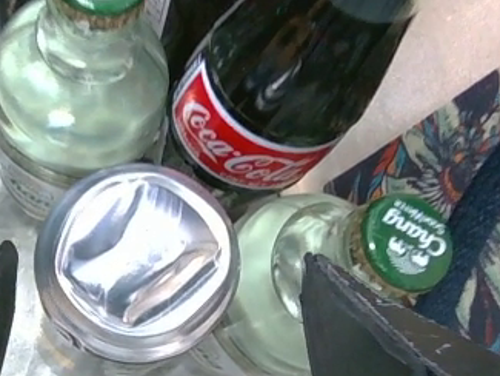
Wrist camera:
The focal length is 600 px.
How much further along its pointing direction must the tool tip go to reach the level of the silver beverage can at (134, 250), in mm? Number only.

8

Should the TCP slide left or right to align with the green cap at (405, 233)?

right

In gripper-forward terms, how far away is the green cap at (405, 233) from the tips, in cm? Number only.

1.1

